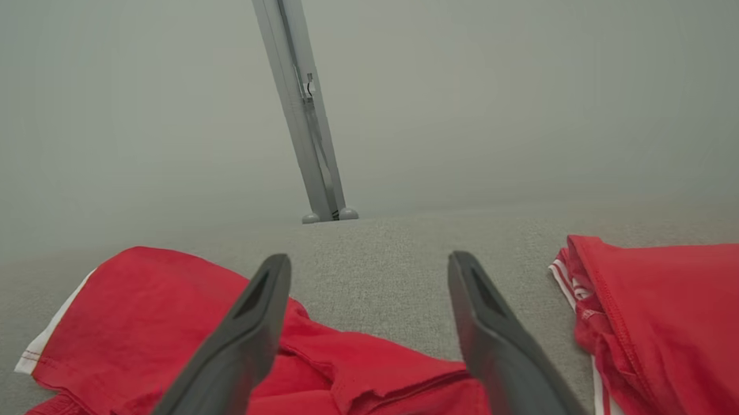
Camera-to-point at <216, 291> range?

309 mm

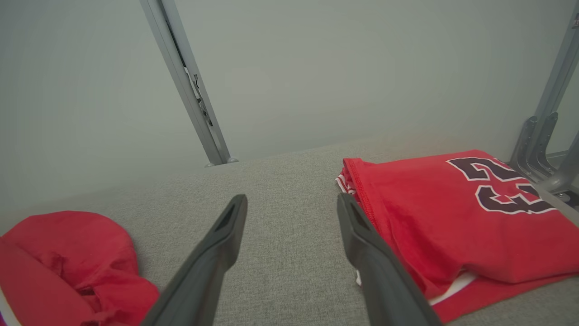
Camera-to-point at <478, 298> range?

156 mm

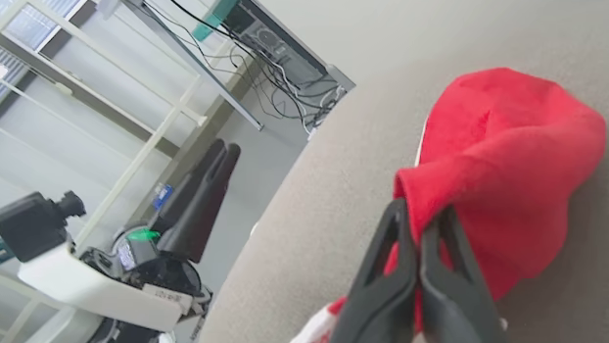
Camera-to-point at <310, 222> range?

583 mm

